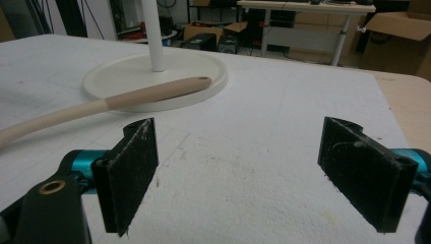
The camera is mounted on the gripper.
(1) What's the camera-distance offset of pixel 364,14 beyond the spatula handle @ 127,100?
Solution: Approximately 97.9 centimetres.
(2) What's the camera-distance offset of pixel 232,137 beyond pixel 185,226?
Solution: Approximately 7.5 centimetres.
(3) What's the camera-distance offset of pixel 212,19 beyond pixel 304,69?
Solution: Approximately 301.7 centimetres.
